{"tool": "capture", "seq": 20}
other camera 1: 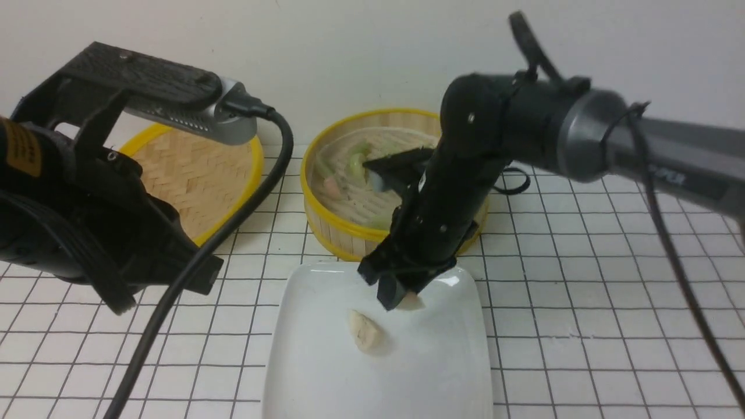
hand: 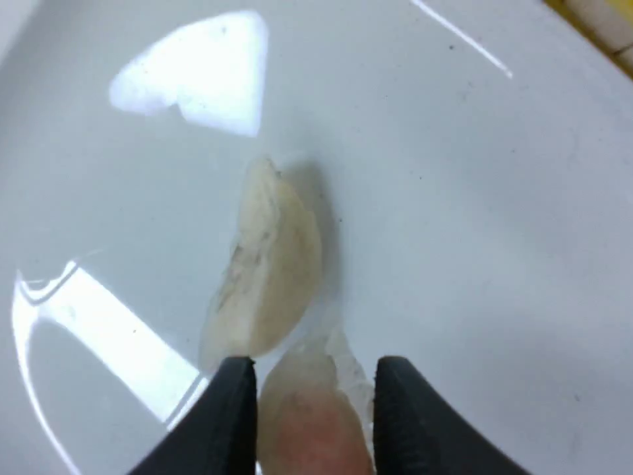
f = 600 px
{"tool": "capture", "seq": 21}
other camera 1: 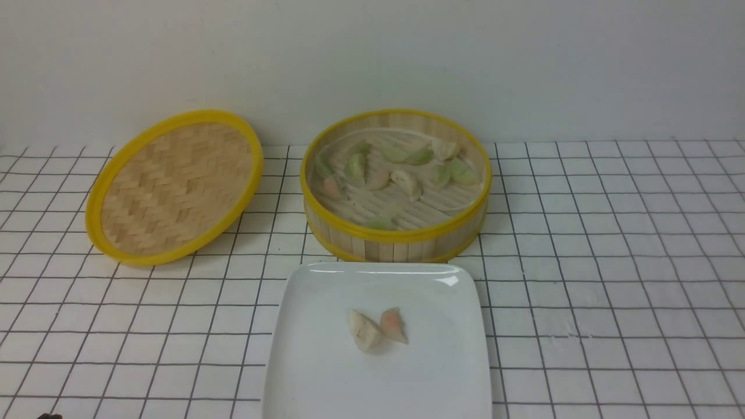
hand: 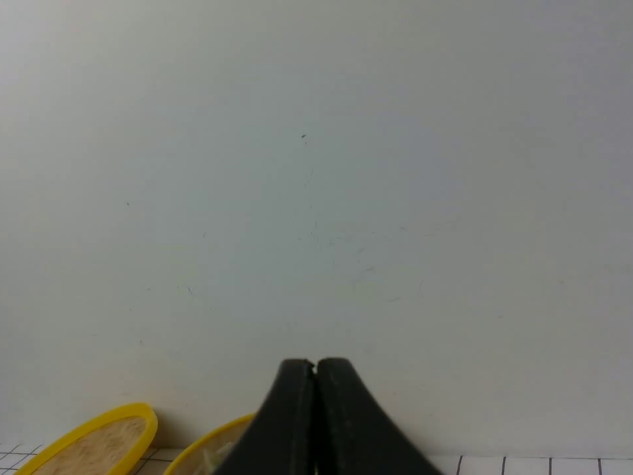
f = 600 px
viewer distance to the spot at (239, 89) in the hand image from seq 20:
19.3cm
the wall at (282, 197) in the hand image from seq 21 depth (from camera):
59.8cm
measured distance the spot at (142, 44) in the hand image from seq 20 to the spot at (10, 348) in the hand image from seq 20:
12.5cm
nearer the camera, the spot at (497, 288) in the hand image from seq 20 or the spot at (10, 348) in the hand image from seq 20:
The spot at (497, 288) in the hand image from seq 20
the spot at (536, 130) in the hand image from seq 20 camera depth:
17.1cm
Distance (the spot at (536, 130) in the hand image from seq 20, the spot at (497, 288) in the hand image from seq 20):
4.6cm
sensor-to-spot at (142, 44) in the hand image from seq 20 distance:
20.0cm
